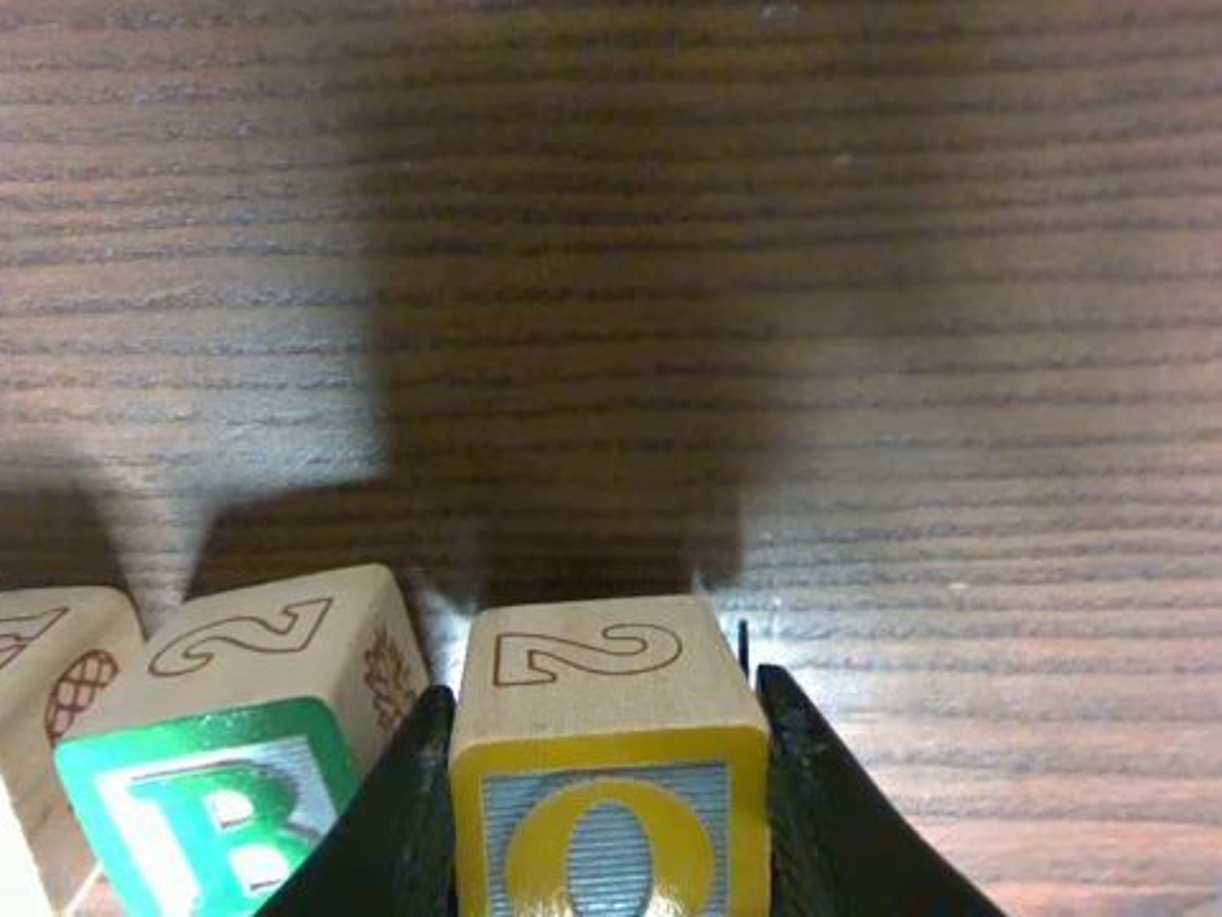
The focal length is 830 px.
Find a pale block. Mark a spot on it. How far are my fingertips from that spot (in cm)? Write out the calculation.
Where the fingertips would meet: pixel (583, 758), depth ≈ 9.5 cm
Pale block: pixel (612, 727), depth ≈ 7.6 cm
Ahead = object depth − fingertip depth = 7.6 − 9.5 = -1.9 cm
Right of the fingertips ≈ 0.3 cm
Down from the fingertips ≈ -1.0 cm
Distance = √(ahead² + right² + down²) = √((-1.9)² + 0.3² + (-1.0)²) = 2.2 cm
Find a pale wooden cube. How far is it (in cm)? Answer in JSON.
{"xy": [222, 750], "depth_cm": 8.4}
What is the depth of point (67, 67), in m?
0.091
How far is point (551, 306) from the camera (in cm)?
10.0
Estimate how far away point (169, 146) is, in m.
0.094
